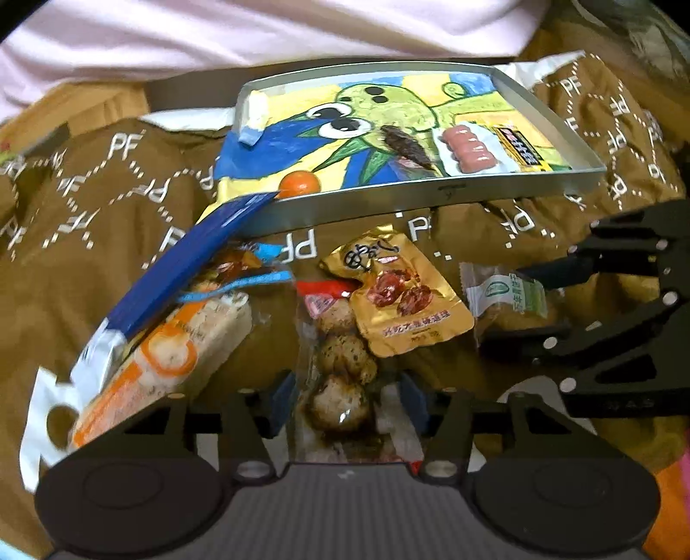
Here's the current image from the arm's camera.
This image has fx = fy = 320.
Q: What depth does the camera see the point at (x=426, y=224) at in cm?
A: 23.1 cm
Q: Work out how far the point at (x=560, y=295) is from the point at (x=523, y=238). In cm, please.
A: 5.9 cm
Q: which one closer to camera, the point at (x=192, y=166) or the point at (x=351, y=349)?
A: The point at (x=351, y=349)
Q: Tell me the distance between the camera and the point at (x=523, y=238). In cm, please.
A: 22.6 cm
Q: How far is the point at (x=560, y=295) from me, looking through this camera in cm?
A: 19.0 cm
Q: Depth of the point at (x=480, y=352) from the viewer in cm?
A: 16.8 cm
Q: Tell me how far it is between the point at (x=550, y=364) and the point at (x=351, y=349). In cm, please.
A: 9.8 cm
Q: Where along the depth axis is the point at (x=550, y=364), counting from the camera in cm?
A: 12.2 cm
